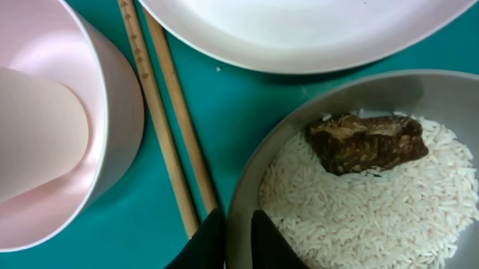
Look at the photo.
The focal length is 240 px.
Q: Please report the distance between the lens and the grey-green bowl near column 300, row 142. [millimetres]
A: 112 millimetres.
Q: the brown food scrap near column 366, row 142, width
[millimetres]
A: 21 millimetres.
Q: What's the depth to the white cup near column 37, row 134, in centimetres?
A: 11.0 centimetres.
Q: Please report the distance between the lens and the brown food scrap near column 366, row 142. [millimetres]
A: 96 millimetres.
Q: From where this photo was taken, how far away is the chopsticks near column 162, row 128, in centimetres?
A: 13.5 centimetres.
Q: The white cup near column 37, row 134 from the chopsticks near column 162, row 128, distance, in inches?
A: 2.2 inches.
